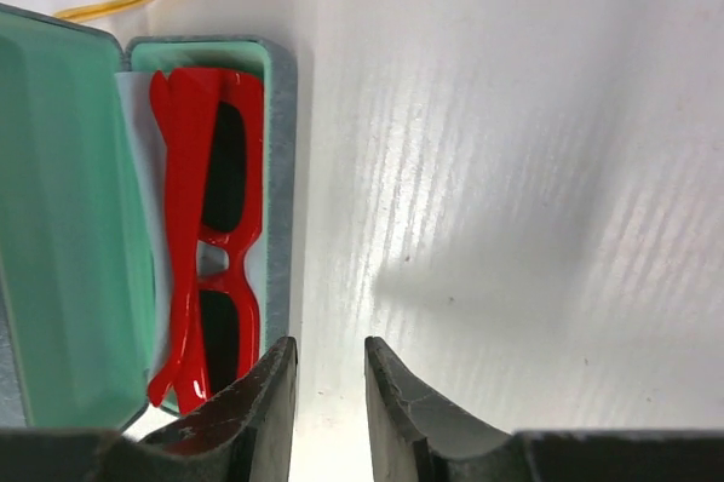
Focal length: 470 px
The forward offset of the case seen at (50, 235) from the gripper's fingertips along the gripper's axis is 3 cm.
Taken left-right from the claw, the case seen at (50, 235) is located 9 cm left.
